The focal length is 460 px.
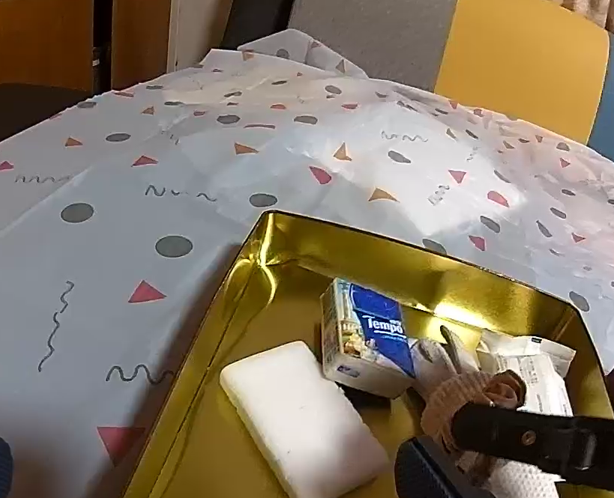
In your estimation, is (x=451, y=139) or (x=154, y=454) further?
(x=451, y=139)

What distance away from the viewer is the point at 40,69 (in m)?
0.929

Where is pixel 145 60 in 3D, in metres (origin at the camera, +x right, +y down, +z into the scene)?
(-0.488, -0.624, 1.331)

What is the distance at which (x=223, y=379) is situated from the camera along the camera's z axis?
25.4 centimetres

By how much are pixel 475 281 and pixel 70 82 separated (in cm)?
112.6

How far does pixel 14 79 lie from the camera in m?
0.861

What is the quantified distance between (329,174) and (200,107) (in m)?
0.252

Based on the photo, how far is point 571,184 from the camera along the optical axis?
0.800m

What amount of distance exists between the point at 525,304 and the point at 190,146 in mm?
386

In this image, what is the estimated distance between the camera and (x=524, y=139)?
904mm

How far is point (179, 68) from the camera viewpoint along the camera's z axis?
1.482 m

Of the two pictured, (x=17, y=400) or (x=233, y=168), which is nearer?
(x=17, y=400)

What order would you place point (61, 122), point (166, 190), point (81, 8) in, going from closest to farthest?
point (166, 190) < point (61, 122) < point (81, 8)

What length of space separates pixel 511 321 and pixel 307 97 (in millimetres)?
522

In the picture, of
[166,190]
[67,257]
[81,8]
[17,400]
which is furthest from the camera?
[81,8]

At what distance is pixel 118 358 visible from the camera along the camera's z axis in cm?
26.7

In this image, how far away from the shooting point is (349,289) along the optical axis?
307mm

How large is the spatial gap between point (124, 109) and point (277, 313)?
0.450m

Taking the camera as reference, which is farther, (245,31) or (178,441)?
(245,31)

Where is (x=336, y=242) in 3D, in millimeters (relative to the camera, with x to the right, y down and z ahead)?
(24, -5, 361)

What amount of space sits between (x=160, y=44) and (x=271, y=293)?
133.7cm

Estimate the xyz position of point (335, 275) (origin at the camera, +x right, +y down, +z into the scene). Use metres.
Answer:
(0.023, 0.021, 0.375)

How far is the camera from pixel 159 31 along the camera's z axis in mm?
1355
